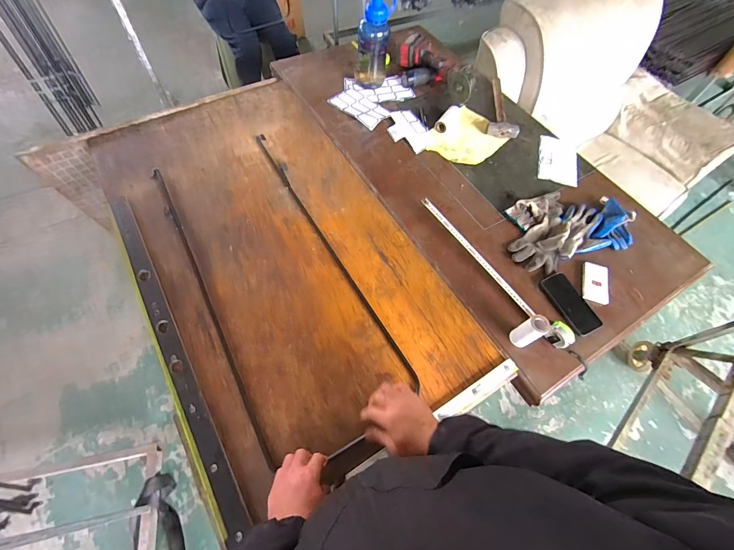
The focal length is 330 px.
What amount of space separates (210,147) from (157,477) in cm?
113.2

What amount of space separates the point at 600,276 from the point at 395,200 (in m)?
0.563

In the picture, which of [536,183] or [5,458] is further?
[5,458]

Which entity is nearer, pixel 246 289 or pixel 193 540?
pixel 246 289

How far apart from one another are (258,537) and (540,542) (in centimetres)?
38.2

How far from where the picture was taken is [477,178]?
1.017 metres

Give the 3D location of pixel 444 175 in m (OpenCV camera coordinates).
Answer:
(0.234, -0.301, 1.014)

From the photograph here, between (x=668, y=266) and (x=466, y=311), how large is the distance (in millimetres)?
606

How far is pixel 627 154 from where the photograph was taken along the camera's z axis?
5.422ft

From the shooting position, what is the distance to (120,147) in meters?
0.988

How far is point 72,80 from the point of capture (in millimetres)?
1555

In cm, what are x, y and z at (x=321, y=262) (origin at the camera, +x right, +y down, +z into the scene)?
(-11.5, -3.1, 84.5)

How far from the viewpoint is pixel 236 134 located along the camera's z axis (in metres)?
1.040

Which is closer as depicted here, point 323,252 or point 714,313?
point 323,252

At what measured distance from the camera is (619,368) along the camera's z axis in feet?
5.029

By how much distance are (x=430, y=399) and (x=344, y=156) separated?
732 millimetres

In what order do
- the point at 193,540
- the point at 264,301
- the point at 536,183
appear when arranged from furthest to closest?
the point at 193,540 > the point at 536,183 > the point at 264,301

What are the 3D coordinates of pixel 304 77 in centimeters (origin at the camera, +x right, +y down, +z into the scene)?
(-22.2, -70.8, 120.0)

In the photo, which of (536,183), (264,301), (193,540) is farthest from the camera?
(193,540)

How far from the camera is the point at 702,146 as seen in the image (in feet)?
5.073

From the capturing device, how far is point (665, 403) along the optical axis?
142.7 centimetres

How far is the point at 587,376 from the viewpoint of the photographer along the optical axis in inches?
59.42

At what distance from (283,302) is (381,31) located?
91.1cm
